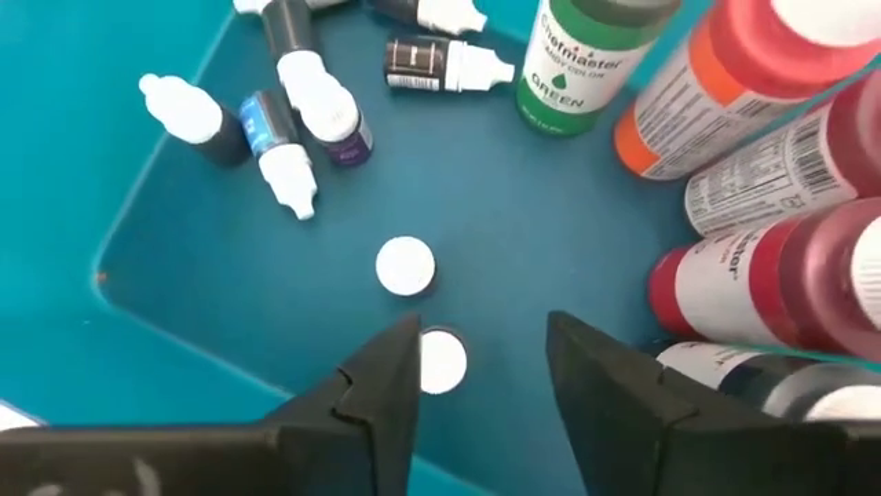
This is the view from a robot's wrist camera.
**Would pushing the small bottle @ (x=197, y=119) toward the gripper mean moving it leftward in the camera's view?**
no

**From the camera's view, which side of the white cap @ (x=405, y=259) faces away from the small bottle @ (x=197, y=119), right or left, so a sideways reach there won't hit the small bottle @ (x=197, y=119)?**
right

